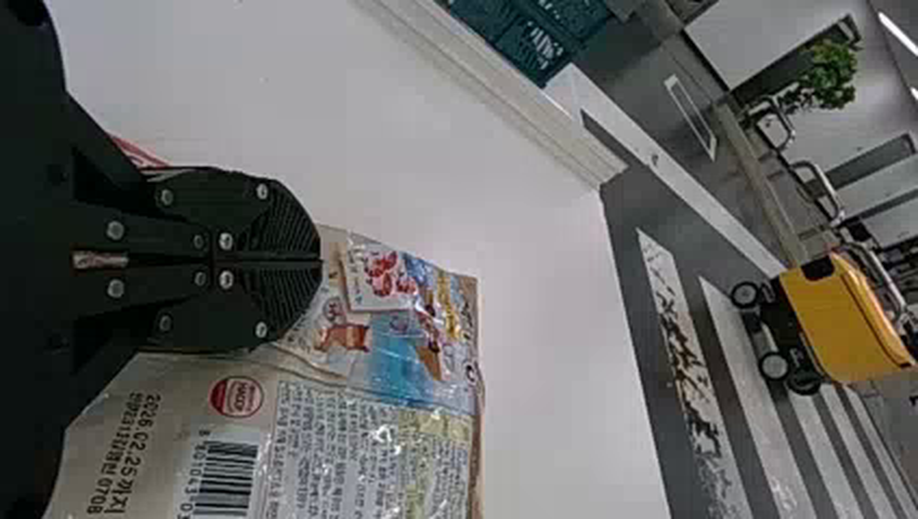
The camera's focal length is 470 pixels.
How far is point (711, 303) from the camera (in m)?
3.040
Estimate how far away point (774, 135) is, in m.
7.931
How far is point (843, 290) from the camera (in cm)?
290.9
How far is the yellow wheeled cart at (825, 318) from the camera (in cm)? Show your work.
True span ≈ 77.0 cm
Opposite edges: (806, 264), (849, 382)
Span in pixels = √((849 − 806)² + (382 − 264)²) = 126 px
Distance = focal length × true span ÷ span in pixels = 470 × 77.0 ÷ 126 = 287.2 cm
